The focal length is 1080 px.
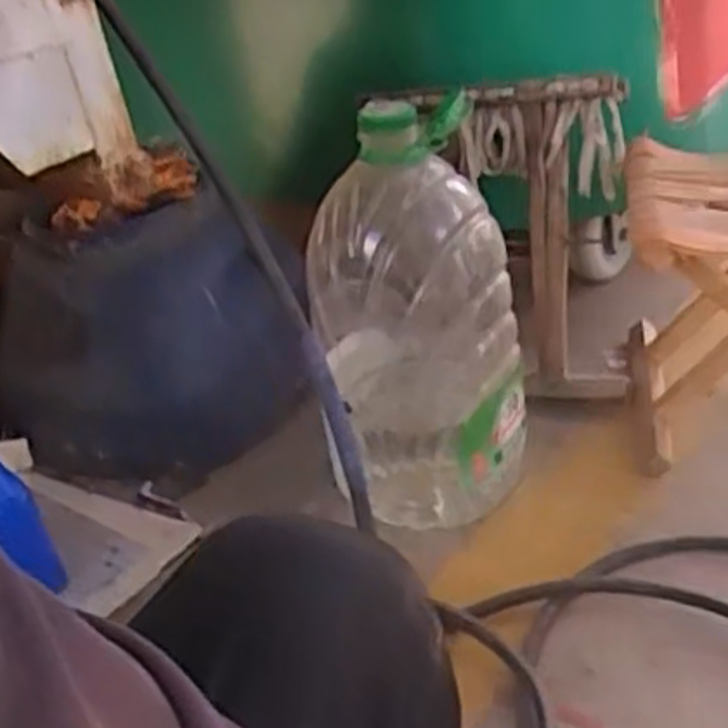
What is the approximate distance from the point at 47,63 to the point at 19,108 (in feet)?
0.125

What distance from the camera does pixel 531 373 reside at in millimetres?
1268

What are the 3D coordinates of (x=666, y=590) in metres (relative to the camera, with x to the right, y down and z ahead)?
(0.280, 0.209, 0.997)

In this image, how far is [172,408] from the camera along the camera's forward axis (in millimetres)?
1250

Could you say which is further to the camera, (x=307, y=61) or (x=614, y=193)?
(x=307, y=61)

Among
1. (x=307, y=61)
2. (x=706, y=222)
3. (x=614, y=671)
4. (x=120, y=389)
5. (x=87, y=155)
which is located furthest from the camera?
(x=307, y=61)

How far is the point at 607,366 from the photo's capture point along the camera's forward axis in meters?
1.371

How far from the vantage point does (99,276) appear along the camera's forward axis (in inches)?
47.16

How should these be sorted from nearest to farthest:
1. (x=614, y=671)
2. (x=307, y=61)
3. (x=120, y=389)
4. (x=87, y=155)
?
(x=87, y=155) < (x=614, y=671) < (x=120, y=389) < (x=307, y=61)

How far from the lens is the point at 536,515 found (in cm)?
117.8

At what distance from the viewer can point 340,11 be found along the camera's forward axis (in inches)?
52.52

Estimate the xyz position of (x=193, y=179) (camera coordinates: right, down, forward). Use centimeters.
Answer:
(-18.9, -20.5, 119.9)

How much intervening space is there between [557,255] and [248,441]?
430 millimetres

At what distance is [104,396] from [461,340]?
0.412 m

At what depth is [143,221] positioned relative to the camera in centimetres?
118.9

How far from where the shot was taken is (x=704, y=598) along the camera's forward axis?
979 mm

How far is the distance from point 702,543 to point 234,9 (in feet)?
2.892

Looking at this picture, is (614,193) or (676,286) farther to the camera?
(676,286)

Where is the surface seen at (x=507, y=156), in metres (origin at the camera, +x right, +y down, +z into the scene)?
(0.168, -0.244, 1.258)

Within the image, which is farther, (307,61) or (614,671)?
(307,61)

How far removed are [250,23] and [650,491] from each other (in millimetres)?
774

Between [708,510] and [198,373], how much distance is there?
57.8cm

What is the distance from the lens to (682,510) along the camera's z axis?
1.129 meters
